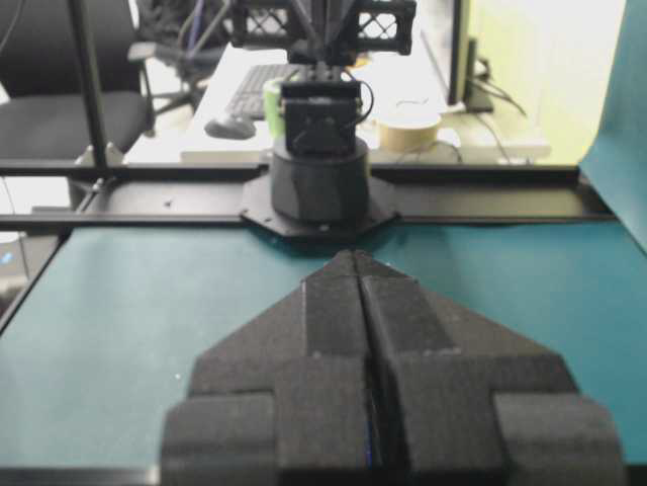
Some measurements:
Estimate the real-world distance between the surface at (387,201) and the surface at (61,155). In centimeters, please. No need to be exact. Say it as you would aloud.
One hundred twenty-nine centimetres
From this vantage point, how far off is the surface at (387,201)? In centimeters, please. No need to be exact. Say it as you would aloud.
Seventy-five centimetres
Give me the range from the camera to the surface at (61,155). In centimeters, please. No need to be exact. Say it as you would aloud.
One hundred seventy-seven centimetres
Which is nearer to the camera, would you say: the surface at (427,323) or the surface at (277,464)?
The surface at (277,464)
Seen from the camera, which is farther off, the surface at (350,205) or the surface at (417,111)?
The surface at (417,111)
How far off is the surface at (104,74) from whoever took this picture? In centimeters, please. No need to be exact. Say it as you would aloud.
Two hundred eighteen centimetres
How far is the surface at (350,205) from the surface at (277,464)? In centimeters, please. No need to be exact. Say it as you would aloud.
Sixty-two centimetres
